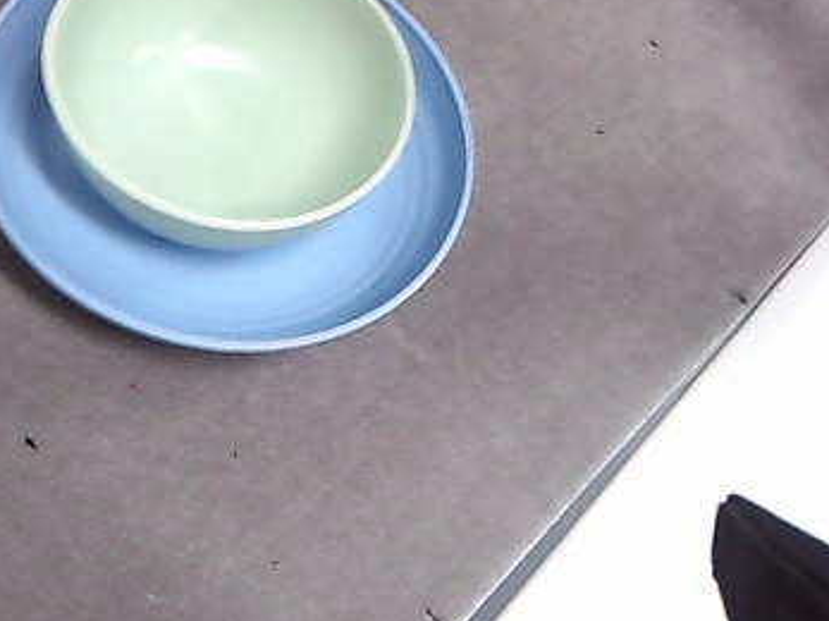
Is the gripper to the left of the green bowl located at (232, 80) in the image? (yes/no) No.
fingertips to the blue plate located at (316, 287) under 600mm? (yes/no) Yes.
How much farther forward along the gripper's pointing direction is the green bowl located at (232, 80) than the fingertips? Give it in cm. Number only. 37
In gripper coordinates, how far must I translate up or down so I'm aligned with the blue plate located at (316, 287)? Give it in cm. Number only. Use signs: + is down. 9
